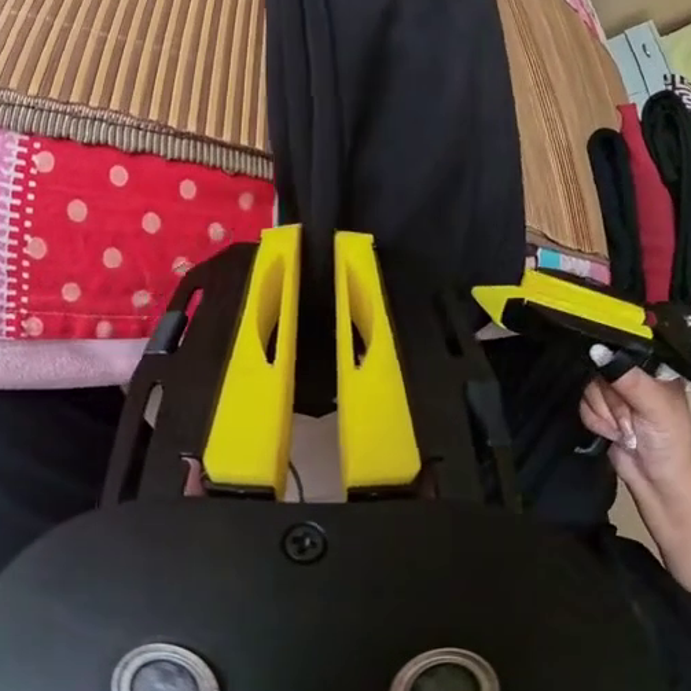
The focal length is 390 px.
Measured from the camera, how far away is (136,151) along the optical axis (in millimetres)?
132

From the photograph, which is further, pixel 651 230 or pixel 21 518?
pixel 651 230

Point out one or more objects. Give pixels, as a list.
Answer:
- black long pants (378, 24)

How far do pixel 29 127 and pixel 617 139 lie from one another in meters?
0.782

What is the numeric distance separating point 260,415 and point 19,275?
0.408 feet

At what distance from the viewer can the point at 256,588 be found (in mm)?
50

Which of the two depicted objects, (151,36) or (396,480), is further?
(151,36)

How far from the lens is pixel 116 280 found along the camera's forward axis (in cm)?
14.6

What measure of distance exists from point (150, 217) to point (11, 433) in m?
0.112

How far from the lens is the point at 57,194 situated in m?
0.118

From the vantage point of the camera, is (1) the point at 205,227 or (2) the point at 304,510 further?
(1) the point at 205,227

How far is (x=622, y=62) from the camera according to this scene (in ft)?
5.071

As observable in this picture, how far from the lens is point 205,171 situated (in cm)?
15.1

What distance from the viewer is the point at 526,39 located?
44.4 cm

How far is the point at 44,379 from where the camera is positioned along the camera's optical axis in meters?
0.143

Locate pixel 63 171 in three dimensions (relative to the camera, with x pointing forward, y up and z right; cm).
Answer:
(11.7, 6.1, -11.1)

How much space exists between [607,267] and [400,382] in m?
0.644

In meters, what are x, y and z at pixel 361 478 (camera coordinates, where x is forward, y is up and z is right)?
(0.070, -0.024, 0.003)
